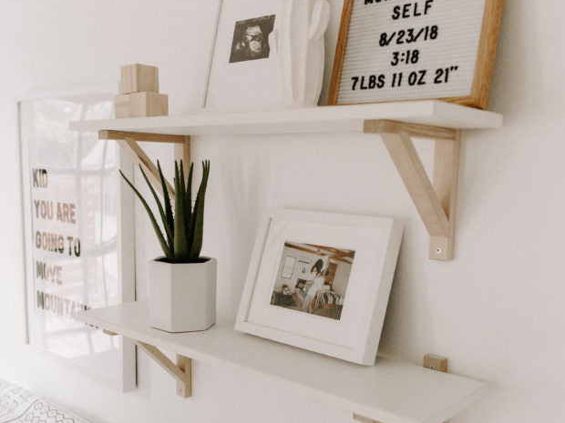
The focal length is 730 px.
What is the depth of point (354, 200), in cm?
118.3
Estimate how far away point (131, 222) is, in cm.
162.3
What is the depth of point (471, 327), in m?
1.062
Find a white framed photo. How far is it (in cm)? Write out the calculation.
Location: (321, 282)
Edge pixels: (237, 317), (397, 250)
Span in pixels = sqrt((397 - 237)**2 + (317 - 250)**2) = 173 px
True span ~ 27.8 cm
Depth = focal length * true span / span in pixels = 730 * 27.8 / 173 = 117.3 cm
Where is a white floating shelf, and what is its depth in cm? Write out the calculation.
Location: (301, 117)
Edge pixels: (69, 125), (498, 114)
Span in pixels = sqrt((498 - 69)**2 + (125 - 114)**2) = 429 px
True span ~ 57.5 cm
Depth = focal length * true span / span in pixels = 730 * 57.5 / 429 = 97.8 cm
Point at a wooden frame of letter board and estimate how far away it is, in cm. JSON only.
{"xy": [487, 15], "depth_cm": 95.9}
